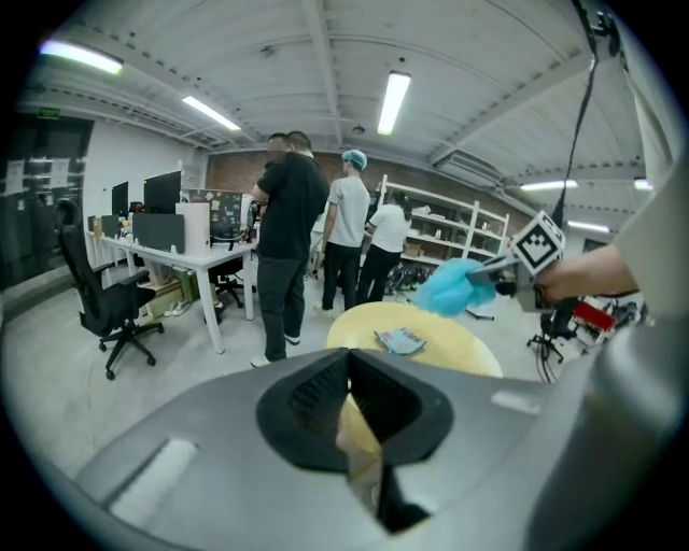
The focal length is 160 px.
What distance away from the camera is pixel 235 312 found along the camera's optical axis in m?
1.492

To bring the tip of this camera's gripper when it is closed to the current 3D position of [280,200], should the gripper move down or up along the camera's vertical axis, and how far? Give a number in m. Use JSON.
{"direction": "up", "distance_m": 0.420}

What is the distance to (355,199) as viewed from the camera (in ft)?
4.352

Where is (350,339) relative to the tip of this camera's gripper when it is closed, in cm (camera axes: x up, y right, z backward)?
(-17.2, 0.5, -37.4)

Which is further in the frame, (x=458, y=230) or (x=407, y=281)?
(x=458, y=230)

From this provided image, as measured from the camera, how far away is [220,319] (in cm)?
133.6

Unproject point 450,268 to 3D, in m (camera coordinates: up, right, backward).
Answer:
(-0.001, 0.229, -0.323)

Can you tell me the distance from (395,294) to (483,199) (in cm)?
351.6

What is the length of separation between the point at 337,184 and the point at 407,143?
8.899ft

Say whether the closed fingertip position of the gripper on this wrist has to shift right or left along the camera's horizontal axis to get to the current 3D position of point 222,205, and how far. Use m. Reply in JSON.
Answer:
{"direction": "left", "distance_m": 0.835}

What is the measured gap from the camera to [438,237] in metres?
3.041

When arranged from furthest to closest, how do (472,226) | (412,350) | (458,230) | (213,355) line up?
1. (458,230)
2. (472,226)
3. (213,355)
4. (412,350)

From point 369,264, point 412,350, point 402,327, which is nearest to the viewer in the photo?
point 412,350

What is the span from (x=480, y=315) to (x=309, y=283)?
2.888 metres

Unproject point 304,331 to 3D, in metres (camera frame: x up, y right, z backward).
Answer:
(-0.616, -0.406, -1.471)

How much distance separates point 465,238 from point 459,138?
85.65 inches

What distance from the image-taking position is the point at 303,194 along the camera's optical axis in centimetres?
84.1

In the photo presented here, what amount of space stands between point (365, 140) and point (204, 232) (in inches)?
142.24

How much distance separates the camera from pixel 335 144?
9.955 feet

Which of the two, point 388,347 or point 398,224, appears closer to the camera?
point 388,347

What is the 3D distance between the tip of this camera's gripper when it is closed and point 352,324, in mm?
476

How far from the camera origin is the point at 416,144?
2.695 m

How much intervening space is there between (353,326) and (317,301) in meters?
1.580

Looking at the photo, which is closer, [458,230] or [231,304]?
[231,304]

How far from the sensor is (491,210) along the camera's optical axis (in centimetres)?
327.7

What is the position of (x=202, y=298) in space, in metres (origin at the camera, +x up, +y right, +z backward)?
(-0.198, -0.920, -0.834)

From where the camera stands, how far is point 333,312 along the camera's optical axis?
6.185 feet
